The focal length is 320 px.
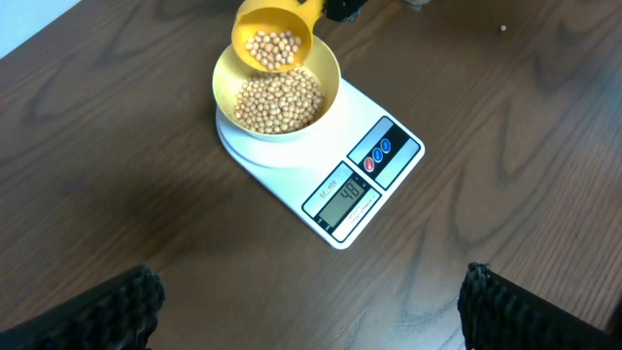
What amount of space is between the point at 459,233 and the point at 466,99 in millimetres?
167

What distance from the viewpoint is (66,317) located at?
60 mm

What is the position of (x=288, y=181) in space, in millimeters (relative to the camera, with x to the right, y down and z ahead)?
(-26, 6, 322)

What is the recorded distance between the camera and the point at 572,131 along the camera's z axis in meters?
0.373

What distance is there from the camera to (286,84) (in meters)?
0.330

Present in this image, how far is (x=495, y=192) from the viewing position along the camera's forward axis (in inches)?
13.64

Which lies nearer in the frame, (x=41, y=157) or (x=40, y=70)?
(x=41, y=157)

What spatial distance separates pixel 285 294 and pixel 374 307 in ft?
0.288

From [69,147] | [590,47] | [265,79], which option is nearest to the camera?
[265,79]

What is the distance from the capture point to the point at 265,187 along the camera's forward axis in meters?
0.343

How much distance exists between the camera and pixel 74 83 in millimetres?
384

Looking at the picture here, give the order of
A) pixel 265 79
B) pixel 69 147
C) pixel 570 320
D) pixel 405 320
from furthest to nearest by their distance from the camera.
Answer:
pixel 69 147 > pixel 265 79 > pixel 405 320 > pixel 570 320

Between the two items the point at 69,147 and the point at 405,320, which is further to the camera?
the point at 69,147

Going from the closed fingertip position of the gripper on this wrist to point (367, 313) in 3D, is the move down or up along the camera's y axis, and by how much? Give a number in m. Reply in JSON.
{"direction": "down", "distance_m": 0.099}

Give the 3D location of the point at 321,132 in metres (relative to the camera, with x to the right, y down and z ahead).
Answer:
(0.007, -0.045, 0.334)

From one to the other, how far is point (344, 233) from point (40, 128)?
14.54 inches

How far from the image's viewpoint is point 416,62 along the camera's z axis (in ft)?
1.317

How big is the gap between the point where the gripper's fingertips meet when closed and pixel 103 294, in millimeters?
53

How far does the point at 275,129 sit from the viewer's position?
1.008 ft

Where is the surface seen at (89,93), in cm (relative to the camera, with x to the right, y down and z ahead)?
(-27.2, -9.9, 37.9)

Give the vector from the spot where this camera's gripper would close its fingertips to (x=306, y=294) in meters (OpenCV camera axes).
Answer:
(-0.006, 0.082, 0.213)

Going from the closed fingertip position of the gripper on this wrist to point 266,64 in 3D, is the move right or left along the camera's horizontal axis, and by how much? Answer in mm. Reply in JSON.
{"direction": "left", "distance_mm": 39}

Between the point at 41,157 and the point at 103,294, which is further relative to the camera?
the point at 41,157

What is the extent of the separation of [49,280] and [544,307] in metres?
0.401

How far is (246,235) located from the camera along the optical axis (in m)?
0.326

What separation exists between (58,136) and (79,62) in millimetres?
103

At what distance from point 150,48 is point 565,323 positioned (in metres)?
0.471
